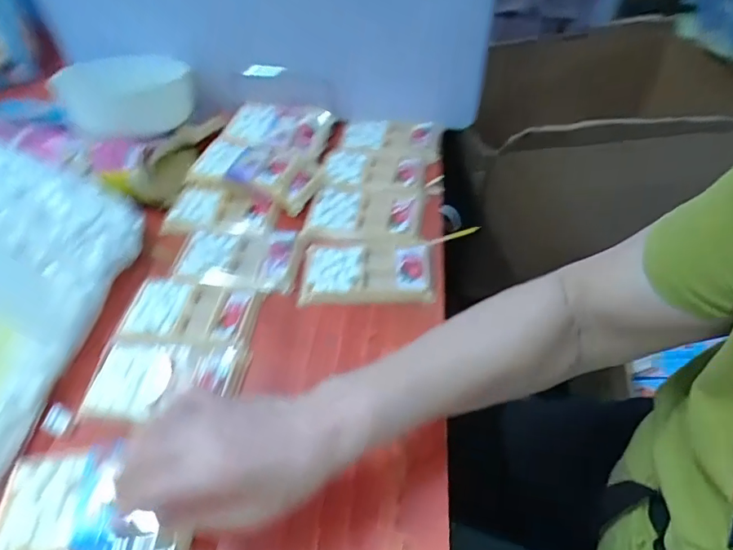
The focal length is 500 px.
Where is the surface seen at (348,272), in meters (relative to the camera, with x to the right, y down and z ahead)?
(-0.020, -0.003, 0.531)

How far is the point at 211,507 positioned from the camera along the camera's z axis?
306mm

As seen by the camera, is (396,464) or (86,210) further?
(86,210)

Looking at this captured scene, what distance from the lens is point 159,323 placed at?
1.675 ft

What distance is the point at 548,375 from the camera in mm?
375

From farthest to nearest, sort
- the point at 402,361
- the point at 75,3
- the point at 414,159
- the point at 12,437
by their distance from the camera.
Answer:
the point at 75,3, the point at 414,159, the point at 12,437, the point at 402,361

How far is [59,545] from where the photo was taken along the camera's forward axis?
345mm

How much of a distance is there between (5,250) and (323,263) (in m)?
0.312

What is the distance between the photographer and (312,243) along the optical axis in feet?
1.867

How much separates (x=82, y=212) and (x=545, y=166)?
65.9cm

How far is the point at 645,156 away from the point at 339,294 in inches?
23.46

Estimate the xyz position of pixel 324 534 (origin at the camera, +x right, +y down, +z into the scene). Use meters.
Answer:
(-0.031, 0.192, 0.370)

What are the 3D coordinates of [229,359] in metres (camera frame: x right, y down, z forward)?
(-0.128, 0.079, 0.470)

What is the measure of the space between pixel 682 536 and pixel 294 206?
0.478 m

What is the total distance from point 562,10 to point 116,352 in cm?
119.4

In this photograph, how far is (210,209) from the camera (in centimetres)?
61.2

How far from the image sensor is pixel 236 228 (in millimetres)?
618

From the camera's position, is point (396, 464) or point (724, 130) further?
point (724, 130)

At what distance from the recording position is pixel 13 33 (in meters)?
0.844

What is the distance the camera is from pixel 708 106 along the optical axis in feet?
3.081

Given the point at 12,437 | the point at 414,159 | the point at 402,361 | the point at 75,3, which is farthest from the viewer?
the point at 75,3

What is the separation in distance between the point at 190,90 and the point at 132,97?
0.075 meters

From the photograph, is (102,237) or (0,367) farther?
(102,237)
